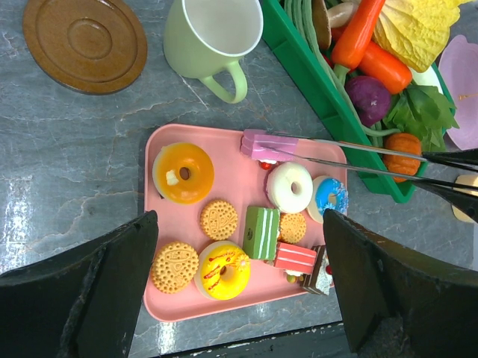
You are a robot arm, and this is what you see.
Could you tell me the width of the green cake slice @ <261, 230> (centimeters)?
Something like 4.1 centimetres.
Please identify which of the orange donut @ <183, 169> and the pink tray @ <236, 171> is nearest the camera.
The orange donut, it seems.
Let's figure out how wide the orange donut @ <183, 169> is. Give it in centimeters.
I'd estimate 6.6 centimetres.
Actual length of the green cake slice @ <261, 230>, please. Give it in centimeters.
It comes to about 6.2 centimetres.
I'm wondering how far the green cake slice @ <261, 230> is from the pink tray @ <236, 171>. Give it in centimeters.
8.1 centimetres
